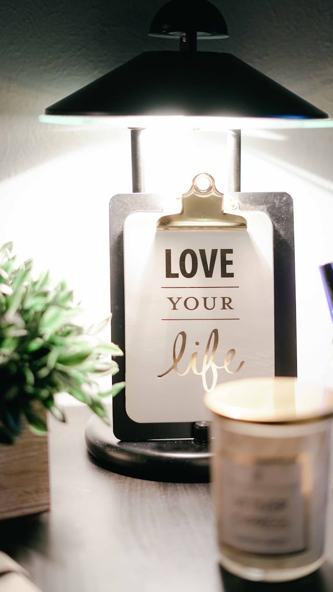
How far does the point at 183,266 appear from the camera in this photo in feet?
2.24

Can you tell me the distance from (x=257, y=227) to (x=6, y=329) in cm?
33

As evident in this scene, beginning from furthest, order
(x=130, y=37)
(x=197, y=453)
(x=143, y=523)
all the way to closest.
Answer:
1. (x=130, y=37)
2. (x=197, y=453)
3. (x=143, y=523)

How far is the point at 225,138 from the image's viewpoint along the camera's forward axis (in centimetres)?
87

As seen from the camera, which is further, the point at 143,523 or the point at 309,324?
the point at 309,324

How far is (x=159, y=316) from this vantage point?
679 millimetres

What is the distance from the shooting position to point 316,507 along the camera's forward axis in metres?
0.45

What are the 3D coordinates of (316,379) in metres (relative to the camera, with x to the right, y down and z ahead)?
(0.24, 0.13, 0.93)

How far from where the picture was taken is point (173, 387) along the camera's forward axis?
26.7 inches

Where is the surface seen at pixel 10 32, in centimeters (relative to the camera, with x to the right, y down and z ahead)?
(-22, -37, 83)

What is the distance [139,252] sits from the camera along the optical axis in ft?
2.23

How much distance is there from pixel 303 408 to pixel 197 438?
0.24m

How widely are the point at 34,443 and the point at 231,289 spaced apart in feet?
0.92

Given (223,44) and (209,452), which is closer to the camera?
(209,452)

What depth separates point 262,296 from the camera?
27.2 inches

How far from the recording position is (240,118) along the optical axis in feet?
1.91

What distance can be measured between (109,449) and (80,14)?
601mm

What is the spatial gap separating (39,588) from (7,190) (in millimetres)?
589

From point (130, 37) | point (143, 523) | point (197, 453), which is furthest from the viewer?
point (130, 37)

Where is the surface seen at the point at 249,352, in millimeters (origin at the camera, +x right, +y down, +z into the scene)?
(97, 66, 688)

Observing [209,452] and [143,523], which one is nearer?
[143,523]

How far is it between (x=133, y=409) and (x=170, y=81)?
361 millimetres

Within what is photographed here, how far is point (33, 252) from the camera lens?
2.88ft
